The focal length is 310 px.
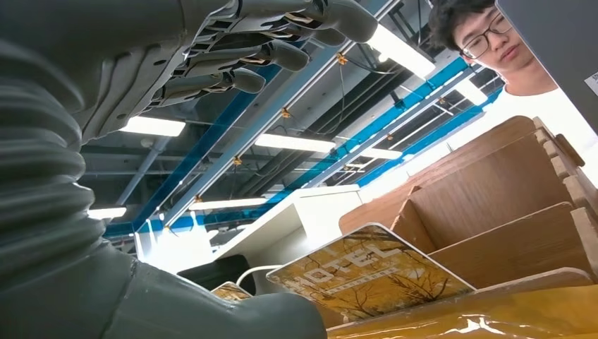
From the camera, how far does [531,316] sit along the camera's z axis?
0.263 ft

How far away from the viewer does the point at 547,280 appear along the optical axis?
79 mm

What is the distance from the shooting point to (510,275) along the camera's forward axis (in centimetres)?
11.3

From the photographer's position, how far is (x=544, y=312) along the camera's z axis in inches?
3.08

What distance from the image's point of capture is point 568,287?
76 millimetres

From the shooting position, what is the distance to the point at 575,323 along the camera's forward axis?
0.074 meters

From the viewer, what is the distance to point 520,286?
83 mm
